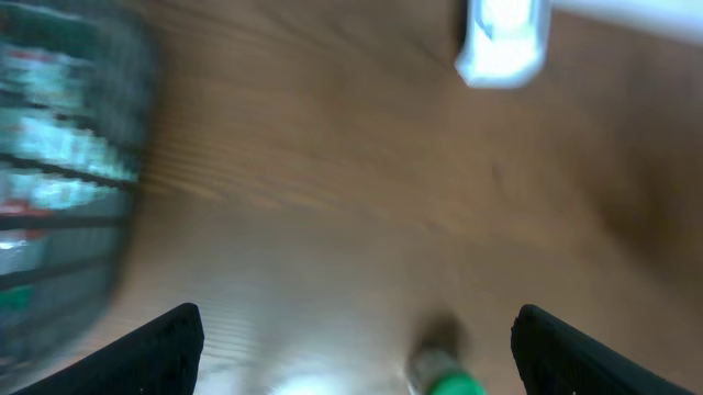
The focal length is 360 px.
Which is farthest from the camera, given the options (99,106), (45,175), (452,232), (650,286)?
(650,286)

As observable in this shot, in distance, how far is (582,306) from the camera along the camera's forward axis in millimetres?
481

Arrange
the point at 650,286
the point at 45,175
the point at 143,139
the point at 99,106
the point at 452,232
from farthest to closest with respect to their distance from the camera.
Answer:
the point at 650,286 → the point at 452,232 → the point at 143,139 → the point at 99,106 → the point at 45,175

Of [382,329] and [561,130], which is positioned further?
[561,130]

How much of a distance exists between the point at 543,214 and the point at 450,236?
0.14m

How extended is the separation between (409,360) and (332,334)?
102mm

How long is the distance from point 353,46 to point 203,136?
22.0 centimetres

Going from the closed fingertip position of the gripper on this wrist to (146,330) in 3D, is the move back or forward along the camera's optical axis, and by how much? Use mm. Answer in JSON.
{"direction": "back", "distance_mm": 20}

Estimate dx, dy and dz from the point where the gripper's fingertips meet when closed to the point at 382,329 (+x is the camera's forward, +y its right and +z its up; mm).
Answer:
(344, 36, -130)

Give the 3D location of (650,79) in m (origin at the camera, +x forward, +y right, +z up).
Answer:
(0.524, 0.440, 0.175)

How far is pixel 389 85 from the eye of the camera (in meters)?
0.47

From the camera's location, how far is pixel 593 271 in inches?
19.20

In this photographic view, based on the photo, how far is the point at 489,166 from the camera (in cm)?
47.7

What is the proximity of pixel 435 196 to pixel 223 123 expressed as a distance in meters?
0.28

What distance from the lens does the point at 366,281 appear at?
0.44m

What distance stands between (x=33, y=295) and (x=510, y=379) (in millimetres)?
553

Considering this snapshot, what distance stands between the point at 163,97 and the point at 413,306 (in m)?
0.40

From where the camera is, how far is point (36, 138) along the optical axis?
0.34 meters

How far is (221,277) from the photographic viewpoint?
416 mm

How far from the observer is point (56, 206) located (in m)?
0.36

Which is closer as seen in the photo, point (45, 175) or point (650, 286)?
point (45, 175)

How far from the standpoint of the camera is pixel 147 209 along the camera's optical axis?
41.1cm

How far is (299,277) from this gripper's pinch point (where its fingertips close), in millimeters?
346

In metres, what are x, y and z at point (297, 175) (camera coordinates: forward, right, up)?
(0.439, -0.070, 0.028)

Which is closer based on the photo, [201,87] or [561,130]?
[201,87]

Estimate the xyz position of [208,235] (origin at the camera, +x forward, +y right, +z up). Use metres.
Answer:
(0.418, -0.171, -0.045)

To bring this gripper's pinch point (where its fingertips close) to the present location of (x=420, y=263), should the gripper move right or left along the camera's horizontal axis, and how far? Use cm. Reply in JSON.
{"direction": "right", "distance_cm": 8.5}
